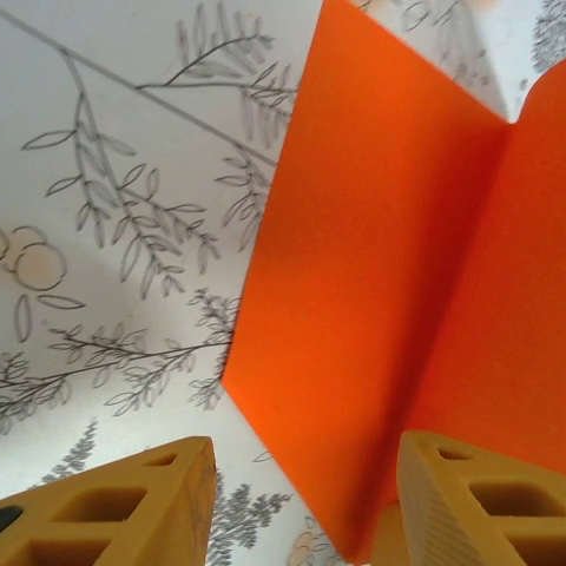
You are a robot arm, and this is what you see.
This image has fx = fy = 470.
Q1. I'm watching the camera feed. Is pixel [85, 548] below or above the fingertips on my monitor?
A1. Below

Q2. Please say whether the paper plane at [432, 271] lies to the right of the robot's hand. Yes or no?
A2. Yes

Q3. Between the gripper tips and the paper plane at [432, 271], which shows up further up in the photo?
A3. The paper plane at [432, 271]

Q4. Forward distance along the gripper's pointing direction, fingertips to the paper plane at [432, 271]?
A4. Around 0.080m

